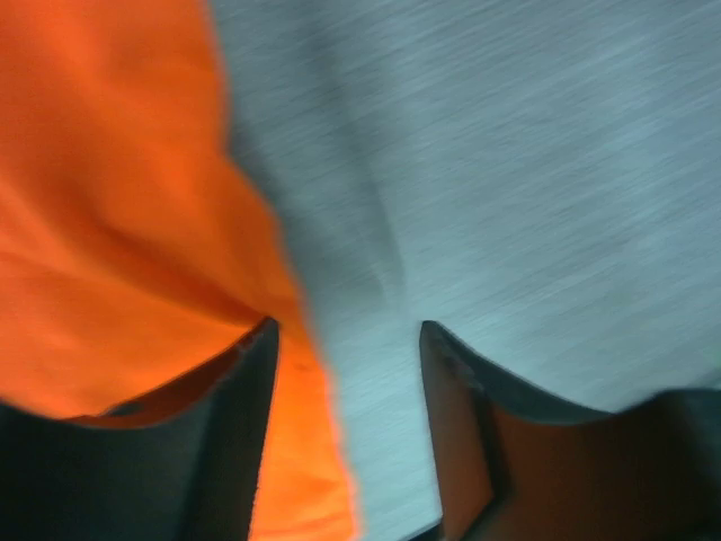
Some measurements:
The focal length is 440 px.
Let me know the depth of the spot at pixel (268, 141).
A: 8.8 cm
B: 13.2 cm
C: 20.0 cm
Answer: B
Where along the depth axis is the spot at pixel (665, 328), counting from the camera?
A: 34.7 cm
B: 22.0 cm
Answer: B
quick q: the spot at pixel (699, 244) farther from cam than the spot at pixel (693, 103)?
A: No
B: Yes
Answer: B
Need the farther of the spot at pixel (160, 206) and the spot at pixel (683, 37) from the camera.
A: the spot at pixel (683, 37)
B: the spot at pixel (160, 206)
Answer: A
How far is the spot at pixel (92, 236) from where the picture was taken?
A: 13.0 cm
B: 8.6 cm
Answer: A
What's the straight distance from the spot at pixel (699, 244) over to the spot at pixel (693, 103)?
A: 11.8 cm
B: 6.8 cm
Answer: B
